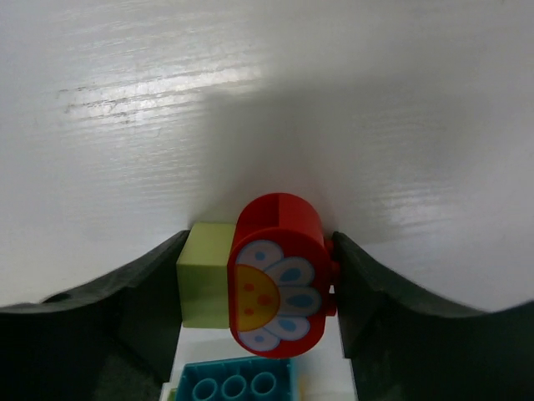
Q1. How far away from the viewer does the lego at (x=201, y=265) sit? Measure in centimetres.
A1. 11.6 cm

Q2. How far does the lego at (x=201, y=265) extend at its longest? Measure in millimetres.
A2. 42 mm

